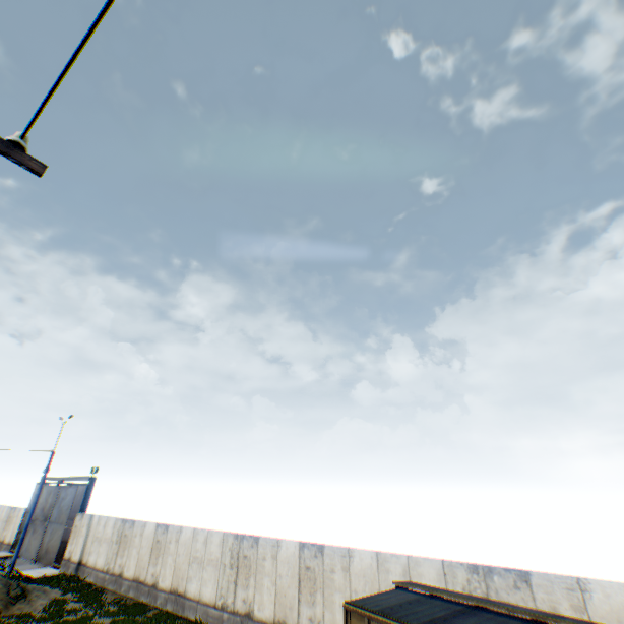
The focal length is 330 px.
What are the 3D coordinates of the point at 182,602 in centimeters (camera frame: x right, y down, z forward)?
(-659, 1471, 1662)

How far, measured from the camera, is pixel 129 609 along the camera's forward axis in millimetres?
16965

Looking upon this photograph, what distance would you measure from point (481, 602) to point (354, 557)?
7844 millimetres

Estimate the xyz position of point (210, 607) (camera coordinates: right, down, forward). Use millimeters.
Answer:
(-4820, 14005, 15571)

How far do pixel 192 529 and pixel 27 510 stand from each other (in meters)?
25.3

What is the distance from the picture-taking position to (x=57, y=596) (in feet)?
62.0

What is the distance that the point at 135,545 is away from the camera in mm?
20321

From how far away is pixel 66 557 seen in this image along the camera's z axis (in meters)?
24.2

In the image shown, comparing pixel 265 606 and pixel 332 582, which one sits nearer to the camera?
pixel 332 582

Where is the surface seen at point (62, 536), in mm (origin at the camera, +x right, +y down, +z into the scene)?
(-19807, 17764, 25763)

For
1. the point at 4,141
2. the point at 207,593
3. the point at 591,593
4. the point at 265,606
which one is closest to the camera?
the point at 4,141

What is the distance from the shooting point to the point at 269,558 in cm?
1485

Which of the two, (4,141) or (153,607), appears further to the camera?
(153,607)

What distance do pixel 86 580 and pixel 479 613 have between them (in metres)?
27.5

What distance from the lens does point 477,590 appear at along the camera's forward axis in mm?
10419

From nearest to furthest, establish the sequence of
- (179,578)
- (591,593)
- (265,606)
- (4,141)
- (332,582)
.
(4,141) < (591,593) < (332,582) < (265,606) < (179,578)

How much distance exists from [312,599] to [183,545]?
28.9 ft

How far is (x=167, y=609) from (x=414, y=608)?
16884mm

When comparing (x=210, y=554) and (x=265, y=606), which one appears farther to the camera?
(x=210, y=554)

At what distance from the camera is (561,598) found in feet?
30.7

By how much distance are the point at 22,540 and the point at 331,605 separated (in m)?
22.2

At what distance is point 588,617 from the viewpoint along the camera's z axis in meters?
8.94

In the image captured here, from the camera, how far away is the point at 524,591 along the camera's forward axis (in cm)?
981
